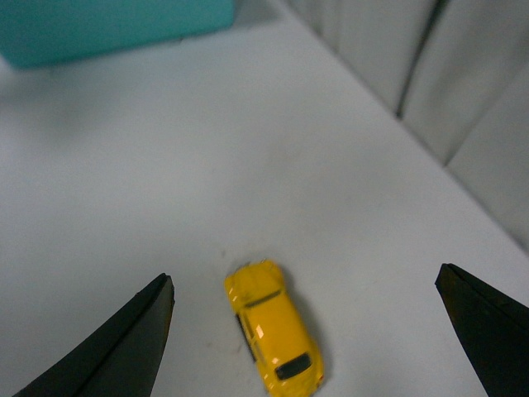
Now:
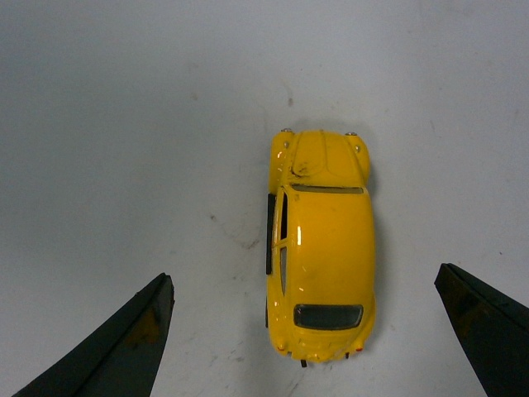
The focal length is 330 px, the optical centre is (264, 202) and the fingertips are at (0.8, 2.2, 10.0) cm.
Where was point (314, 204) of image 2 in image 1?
[260, 310]
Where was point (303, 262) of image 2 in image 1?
[268, 344]
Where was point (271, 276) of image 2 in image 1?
[257, 362]
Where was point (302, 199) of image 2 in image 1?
[253, 310]
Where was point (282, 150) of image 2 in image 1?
[231, 288]
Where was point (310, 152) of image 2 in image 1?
[246, 282]
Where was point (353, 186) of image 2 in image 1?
[275, 290]
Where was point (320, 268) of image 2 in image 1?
[277, 342]
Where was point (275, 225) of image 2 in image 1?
[245, 332]
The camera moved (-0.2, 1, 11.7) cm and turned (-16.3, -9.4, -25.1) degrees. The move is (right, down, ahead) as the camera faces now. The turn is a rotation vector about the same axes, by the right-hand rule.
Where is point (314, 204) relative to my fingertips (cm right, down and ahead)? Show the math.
Same point in image 1: (260, 310)
Lens distortion: small
With the camera's turn undone = (260, 310) rotated by (16.3, 9.4, 25.1) degrees = (288, 216)
Disparity in x = 288 − 314 = -26 px
Pixels from centre = 288 − 264 = 24 px
Depth = (focal length × move right − pixels from centre × move ahead) / disparity = (330 × (-0.2) − 24 × 11.7) / (-26) = (-66 − 280.8) / (-26) = -346.8 / (-26) = 13.3 cm
Right of the camera = (x − centre x) × depth / focal length = (314 − 264) × 13.3 / 330 = 2.0 cm
Down from the camera = (y − centre y) × depth / focal length = (204 − 202) × 13.3 / 330 = 0.1 cm
Offset = (right, down, depth) − fingertips = (2.0, 0.1, 13.3) − (0.8, 2.2, 10.0) = (1.2, -2.1, 3.3) cm
Would the fingertips close on that exact spot? no
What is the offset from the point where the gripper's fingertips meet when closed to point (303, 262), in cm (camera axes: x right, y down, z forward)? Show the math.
Same point in image 1: (268, 344)
Lens distortion: small, but there's too little parallax to triangulate reliably
Estimated depth ≈ 12.0 cm
Right of the camera = (x − centre x) × depth / focal length = (303 − 264) × 12.0 / 330 = 1.4 cm
Down from the camera = (y − centre y) × depth / focal length = (262 − 202) × 12.0 / 330 = 2.2 cm
Offset = (right, down, depth) − fingertips = (1.4, 2.2, 12.0) − (0.8, 2.2, 10.0) = (0.6, 0.0, 2.0) cm
Would the fingertips close on that exact spot? no
